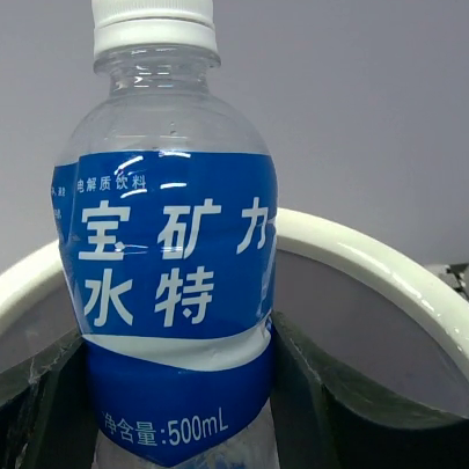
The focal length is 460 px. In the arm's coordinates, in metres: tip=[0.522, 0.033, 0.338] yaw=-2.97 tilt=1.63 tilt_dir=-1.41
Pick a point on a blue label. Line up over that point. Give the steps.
Blue label: at (163, 285)
Where the gripper would land: (187, 325)
Offset right in the picture: about 0.000 m
Offset up in the picture: about -0.029 m (measured parallel to the ground, though from here the point appears above the landing spot)
Picture right, in the arm's axes = (cos(yaw), sin(yaw)) = (cos(-2.97), sin(-2.97)) = (-0.985, -0.171)
Picture up, in the arm's axes = (-sin(yaw), cos(yaw)) = (0.171, -0.985)
Move = offset right * picture right + offset up * picture up = 0.000 * (-0.985, -0.171) + (-0.029) * (0.171, -0.985) = (-0.005, 0.029) m
Goal = tip + move = (0.522, 0.033) + (-0.005, 0.029) = (0.517, 0.062) m
Distance to move = sqrt((-0.005)^2 + 0.029^2) = 0.029 m
Lined up before moving (within 0.02 m)? 0.029 >= 0.02, so no
